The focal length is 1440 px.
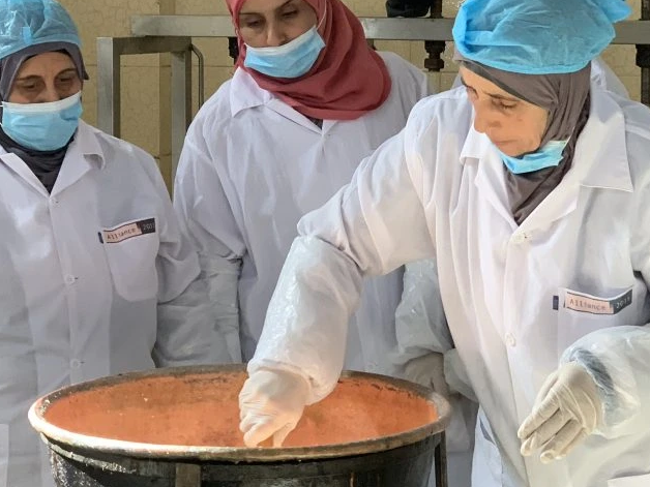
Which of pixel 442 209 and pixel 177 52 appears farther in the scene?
pixel 177 52

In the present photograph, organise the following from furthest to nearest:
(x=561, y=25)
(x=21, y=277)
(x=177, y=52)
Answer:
(x=177, y=52)
(x=21, y=277)
(x=561, y=25)

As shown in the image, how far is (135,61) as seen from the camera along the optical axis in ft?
11.8

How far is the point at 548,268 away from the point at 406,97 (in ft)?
2.95

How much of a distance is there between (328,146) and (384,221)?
570mm

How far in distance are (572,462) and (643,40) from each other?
1138 millimetres

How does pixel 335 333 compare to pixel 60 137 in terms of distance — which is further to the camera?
pixel 60 137

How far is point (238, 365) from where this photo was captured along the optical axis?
74.3 inches

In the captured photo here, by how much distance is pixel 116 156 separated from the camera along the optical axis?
90.5 inches

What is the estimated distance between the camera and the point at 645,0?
9.42 feet

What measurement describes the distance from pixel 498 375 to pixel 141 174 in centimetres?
76

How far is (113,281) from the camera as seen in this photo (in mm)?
2242

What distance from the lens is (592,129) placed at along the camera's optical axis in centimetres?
171

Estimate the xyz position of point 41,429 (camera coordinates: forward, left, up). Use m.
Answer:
(1.57, 0.31, -0.20)

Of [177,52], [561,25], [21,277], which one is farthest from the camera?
[177,52]

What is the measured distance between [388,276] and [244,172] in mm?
304

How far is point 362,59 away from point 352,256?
0.67 metres

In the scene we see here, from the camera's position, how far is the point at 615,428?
1651mm

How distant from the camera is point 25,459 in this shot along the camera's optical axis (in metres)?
2.19

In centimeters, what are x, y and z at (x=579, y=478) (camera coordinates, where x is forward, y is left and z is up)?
(176, -31, -29)

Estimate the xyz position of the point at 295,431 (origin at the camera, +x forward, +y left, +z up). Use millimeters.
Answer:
(1890, 39, -247)

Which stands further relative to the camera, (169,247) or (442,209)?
(169,247)

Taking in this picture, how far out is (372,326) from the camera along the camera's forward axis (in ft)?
8.00
